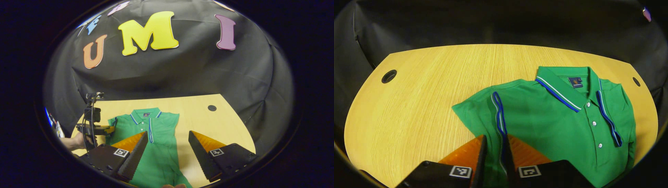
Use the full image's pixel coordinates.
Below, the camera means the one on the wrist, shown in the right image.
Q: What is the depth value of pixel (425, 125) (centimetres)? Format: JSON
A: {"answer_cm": 14.1}
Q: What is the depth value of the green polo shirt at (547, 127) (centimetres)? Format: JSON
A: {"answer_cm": 14.4}
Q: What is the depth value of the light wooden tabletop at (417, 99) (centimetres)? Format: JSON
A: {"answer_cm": 16.4}
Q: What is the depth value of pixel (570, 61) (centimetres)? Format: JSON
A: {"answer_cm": 23.1}
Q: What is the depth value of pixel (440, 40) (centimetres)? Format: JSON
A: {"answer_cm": 23.0}
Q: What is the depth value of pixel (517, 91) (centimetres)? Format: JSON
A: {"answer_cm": 17.6}
